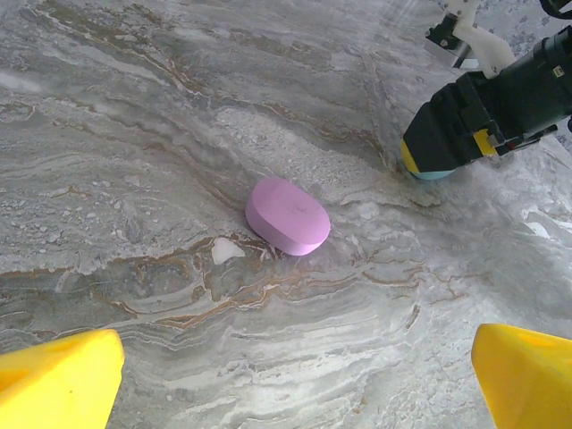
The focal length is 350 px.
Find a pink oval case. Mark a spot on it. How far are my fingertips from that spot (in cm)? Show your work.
Where the fingertips would meet: pixel (295, 346), depth ≈ 9.3 cm
Pink oval case: pixel (288, 215), depth ≈ 23.1 cm
Ahead = object depth - fingertip depth = 23.1 - 9.3 = 13.8 cm
Right of the fingertips ≈ -0.3 cm
Down from the fingertips ≈ -3.4 cm
Total distance = √(ahead² + right² + down²) = √(13.8² + (-0.3)² + (-3.4)²) = 14.2 cm
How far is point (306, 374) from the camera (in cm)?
21.0
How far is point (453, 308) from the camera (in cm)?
28.4
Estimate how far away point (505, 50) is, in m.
0.277
